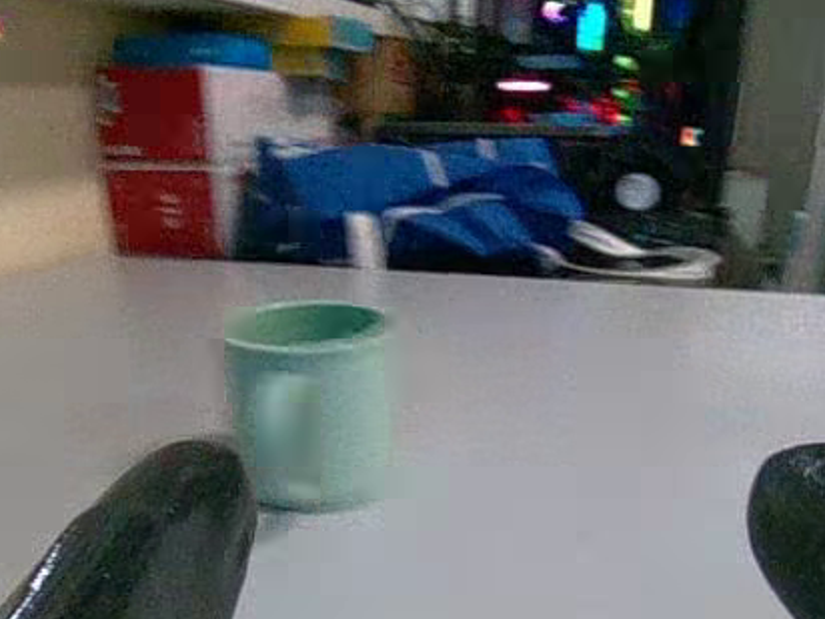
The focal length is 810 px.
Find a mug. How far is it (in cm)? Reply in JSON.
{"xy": [303, 359], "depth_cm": 33.6}
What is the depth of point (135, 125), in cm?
93.0
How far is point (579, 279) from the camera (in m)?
0.868
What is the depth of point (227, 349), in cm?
34.9
